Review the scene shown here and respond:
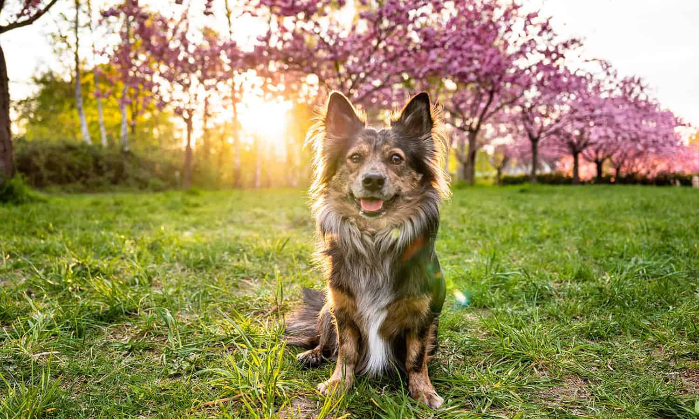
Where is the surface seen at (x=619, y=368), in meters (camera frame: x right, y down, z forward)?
(1.68, 0.99, 2.57)

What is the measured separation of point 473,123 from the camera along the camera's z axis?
2216 cm

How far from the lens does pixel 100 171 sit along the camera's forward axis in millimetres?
18984

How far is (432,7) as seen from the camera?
11578 millimetres

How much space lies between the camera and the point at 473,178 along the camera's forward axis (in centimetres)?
2266

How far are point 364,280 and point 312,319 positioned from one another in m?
0.81

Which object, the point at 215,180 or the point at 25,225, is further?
the point at 215,180

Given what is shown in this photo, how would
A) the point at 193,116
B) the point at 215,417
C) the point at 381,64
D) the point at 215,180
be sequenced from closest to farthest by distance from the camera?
the point at 215,417 → the point at 381,64 → the point at 193,116 → the point at 215,180

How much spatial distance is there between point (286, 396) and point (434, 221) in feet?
4.34

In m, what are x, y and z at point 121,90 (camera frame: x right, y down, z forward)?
(-10.51, -5.51, 19.00)

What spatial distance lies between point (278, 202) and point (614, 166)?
3764cm

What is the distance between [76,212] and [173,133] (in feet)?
88.9

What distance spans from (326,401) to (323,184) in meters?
1.39

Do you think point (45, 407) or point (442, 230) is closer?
point (45, 407)

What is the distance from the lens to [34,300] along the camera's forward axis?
3438 mm

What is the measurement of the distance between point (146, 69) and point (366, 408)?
53.0 ft

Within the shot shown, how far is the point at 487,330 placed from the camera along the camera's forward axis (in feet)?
10.4

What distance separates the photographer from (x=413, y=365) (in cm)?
237

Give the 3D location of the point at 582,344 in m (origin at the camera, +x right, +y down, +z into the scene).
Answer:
(1.60, 0.93, 2.82)

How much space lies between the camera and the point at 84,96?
1053 inches

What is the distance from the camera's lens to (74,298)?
343 cm

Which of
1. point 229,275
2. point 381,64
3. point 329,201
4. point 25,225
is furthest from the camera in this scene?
point 381,64

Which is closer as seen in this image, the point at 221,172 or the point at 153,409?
the point at 153,409
